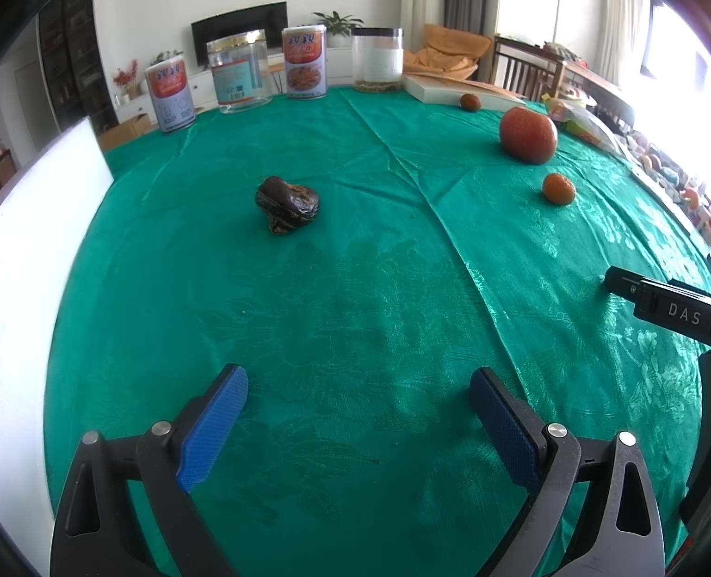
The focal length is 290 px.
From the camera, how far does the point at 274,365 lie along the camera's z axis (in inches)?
4.64

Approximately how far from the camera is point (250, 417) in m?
0.103

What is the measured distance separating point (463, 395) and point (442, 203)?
13.1cm

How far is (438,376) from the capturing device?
0.114 metres

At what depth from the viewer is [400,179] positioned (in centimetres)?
20.5

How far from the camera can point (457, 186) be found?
0.202 meters

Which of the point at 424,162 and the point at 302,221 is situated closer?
the point at 302,221

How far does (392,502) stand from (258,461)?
5.4 centimetres

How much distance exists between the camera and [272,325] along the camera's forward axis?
0.130m

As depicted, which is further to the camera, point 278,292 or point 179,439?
point 278,292

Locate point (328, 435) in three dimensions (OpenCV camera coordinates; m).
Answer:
(-0.010, 0.057, 0.100)

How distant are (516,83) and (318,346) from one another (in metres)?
2.386

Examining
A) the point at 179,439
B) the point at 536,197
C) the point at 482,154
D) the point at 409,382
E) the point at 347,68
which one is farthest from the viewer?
the point at 347,68

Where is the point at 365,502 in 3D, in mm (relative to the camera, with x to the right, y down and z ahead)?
(4, 79, 84)

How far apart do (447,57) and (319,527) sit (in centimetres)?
224.8

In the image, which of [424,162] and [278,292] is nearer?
[278,292]

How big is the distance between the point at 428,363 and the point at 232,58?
0.441 meters

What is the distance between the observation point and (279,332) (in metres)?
0.128

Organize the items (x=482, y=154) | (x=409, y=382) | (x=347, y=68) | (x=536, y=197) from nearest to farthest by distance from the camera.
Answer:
(x=409, y=382)
(x=536, y=197)
(x=482, y=154)
(x=347, y=68)

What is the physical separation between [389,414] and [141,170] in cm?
35.6

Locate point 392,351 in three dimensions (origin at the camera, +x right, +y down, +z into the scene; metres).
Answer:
(0.016, 0.028, 0.122)

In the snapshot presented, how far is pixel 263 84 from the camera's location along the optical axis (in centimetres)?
33.6

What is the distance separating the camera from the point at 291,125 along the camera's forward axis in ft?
0.931
